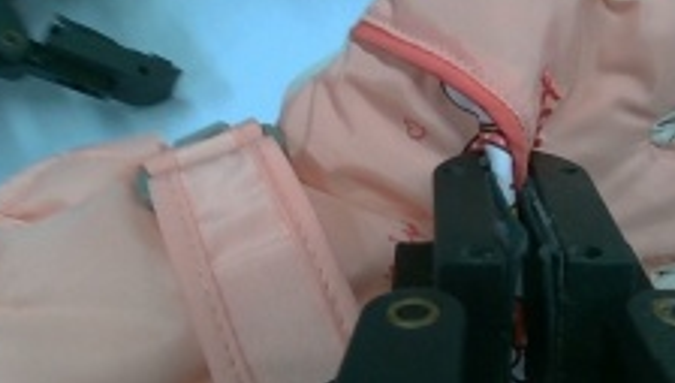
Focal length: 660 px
Work out how far the pink glove seen at x=652, y=49 is from the spot at x=583, y=79.
=> Approximately 1.4 cm
Measure the spot at x=248, y=266 to the spot at x=444, y=291, straight line.
=> Approximately 4.1 cm
If I'm looking through this camera, how far away is the pink glove seen at x=652, y=49?
=> Approximately 10.7 cm
Estimate how far the spot at x=546, y=303 lies from the spot at x=610, y=116 in the physical scene.
=> Approximately 5.2 cm
Depth of the spot at x=546, y=303 from the viewer?
=> Approximately 7.8 cm
What's the camera depth reading for the spot at x=444, y=291?
=> Approximately 7.6 cm
Measure how far the spot at x=661, y=179 and the spot at x=619, y=49 are from each other.
=> Approximately 2.5 cm
